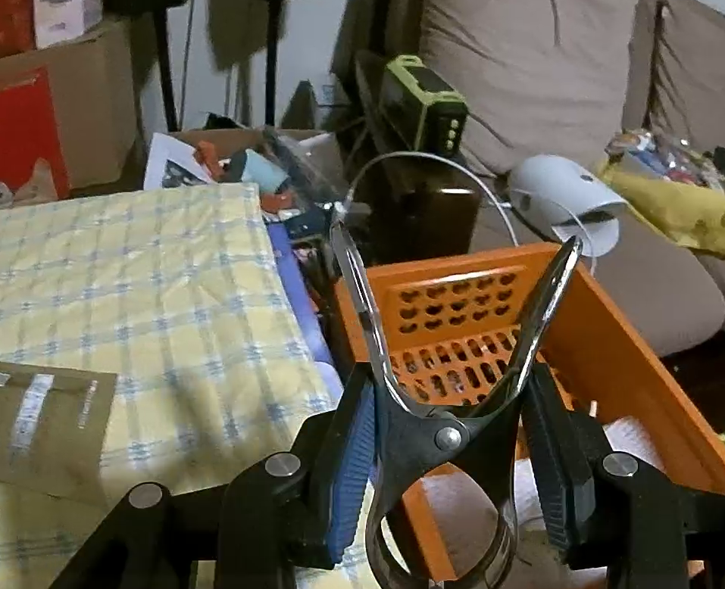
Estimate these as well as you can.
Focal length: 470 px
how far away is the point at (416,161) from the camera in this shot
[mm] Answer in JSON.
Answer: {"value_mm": 533}
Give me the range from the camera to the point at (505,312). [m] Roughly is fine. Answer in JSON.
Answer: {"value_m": 0.48}
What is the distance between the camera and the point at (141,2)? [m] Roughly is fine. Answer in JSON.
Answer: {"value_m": 0.63}
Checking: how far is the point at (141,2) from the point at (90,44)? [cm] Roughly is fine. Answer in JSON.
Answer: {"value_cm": 14}
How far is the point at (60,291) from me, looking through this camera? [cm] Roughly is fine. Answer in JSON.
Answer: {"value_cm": 31}
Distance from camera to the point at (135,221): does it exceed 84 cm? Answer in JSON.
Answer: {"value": false}
